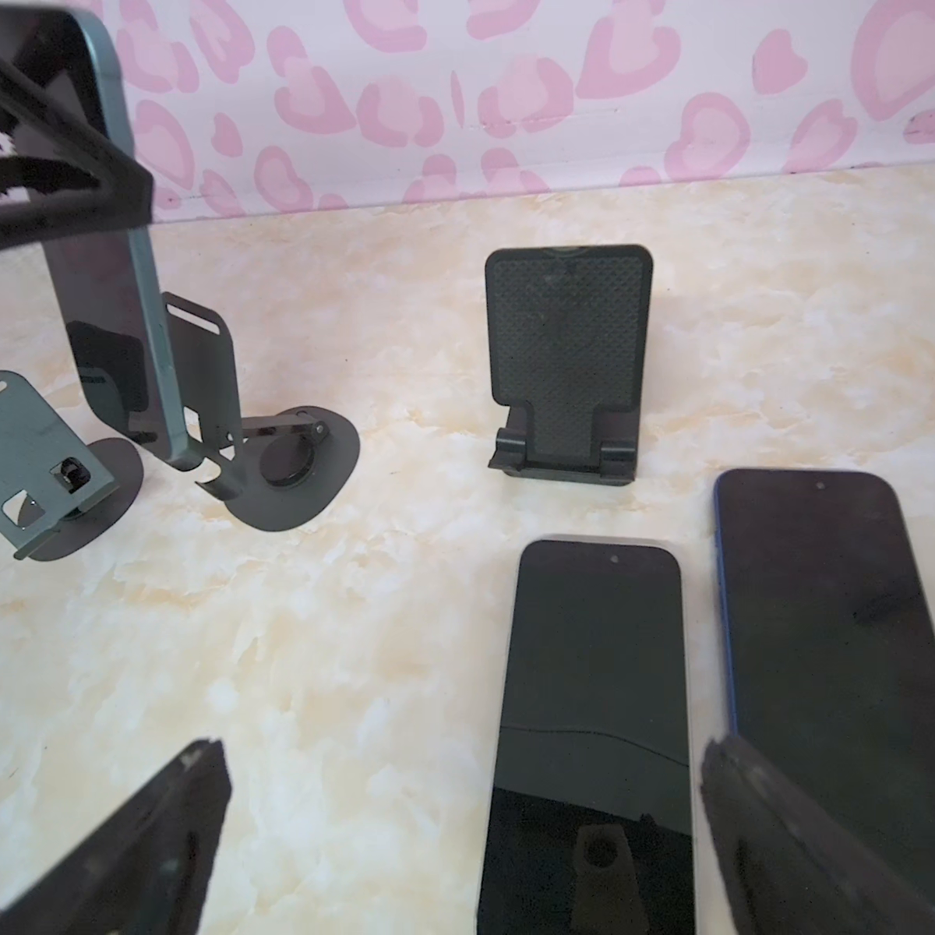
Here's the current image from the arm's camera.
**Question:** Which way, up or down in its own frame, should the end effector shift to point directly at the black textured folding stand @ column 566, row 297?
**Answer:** Up

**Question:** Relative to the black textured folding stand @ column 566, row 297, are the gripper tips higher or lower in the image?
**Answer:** Lower

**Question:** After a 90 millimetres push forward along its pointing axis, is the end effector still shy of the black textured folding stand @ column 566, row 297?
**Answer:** Yes

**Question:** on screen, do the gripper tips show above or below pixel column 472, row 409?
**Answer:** Below

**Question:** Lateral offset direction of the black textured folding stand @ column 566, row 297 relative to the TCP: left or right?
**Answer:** Right

